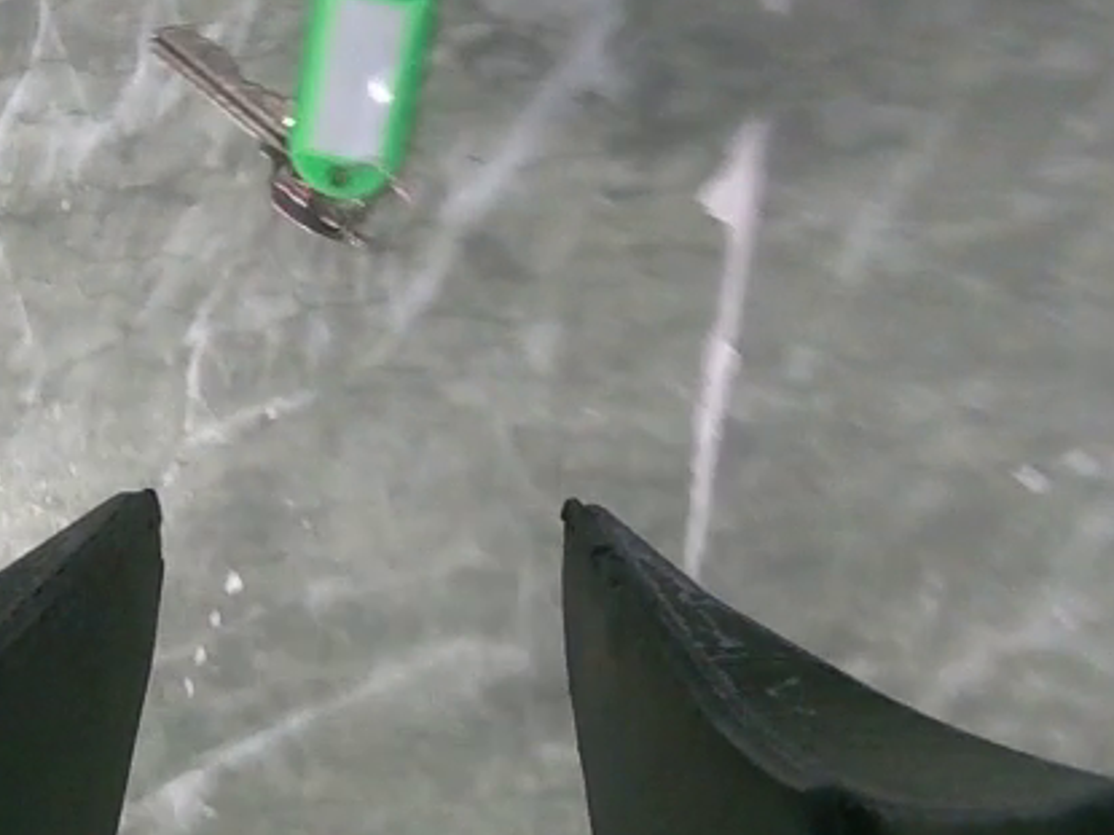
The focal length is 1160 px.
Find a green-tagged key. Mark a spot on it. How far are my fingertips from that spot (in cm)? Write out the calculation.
Where the fingertips would meet: at (360, 519), depth ~ 14.9 cm
Green-tagged key: at (358, 52), depth ~ 21.9 cm
Ahead = object depth - fingertip depth = 21.9 - 14.9 = 7.0 cm
Right of the fingertips ~ -0.3 cm
Down from the fingertips ~ -8.0 cm
Distance = sqrt(ahead**2 + right**2 + down**2) = sqrt(7.0**2 + (-0.3)**2 + (-8.0)**2) = 10.6 cm
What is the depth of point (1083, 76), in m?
0.218
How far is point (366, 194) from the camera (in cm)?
22.9
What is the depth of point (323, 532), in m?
0.256
